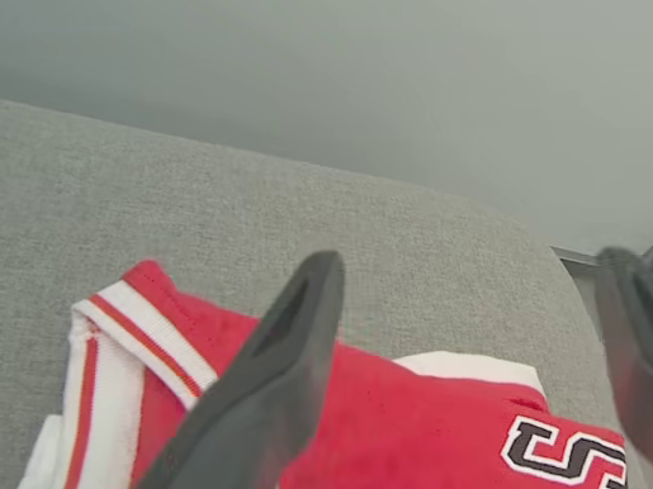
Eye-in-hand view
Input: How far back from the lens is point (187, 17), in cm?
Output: 54 cm
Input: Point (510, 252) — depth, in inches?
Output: 15 in
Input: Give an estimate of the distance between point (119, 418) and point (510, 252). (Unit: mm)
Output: 235 mm
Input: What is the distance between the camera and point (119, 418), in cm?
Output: 21 cm
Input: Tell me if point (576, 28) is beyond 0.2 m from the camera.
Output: yes
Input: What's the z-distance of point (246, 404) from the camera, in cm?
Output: 8 cm
